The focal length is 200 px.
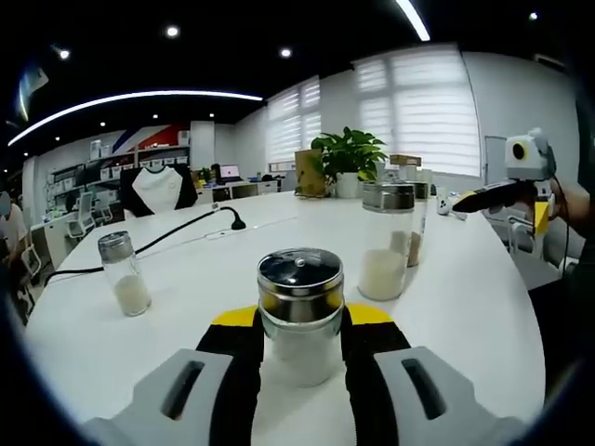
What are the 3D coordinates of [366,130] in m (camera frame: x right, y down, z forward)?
(0.852, -1.230, 2.374)

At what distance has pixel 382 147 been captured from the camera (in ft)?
7.469

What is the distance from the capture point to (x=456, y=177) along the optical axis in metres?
1.666

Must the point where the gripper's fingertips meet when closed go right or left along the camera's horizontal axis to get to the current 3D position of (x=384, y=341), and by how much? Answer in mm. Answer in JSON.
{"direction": "right", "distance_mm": 35}

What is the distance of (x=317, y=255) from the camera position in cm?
10.3

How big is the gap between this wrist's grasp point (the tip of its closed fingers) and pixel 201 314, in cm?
12.0

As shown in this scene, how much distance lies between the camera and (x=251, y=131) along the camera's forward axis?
4453 mm

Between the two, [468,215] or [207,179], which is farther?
[207,179]

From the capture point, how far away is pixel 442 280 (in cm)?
20.3

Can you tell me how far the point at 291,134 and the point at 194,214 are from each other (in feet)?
10.585

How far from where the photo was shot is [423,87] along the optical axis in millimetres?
1637

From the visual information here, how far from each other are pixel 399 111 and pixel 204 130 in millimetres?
4573

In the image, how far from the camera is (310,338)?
0.084 m

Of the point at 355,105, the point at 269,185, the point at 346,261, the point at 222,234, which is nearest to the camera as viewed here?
the point at 346,261

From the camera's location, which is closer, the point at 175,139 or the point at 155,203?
the point at 155,203

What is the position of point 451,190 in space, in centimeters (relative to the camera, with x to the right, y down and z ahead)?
(166.6, -34.7, 173.7)

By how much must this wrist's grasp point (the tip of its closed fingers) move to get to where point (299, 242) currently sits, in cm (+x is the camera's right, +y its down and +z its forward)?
(-0.6, -0.8, 24.6)

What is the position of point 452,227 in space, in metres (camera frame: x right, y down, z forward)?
(0.406, 0.018, 0.424)

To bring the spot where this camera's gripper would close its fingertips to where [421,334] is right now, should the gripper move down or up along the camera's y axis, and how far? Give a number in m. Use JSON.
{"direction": "down", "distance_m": 0.050}

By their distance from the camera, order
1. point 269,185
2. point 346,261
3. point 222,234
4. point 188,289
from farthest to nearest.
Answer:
1. point 269,185
2. point 222,234
3. point 346,261
4. point 188,289

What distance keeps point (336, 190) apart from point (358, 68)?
249.8 cm

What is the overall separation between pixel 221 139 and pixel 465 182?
5457mm

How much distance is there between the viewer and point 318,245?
0.351 metres

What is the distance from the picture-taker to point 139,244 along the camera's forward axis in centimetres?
34.7

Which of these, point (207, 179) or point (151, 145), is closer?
point (207, 179)

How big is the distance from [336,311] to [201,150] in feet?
17.351

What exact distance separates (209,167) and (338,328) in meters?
5.264
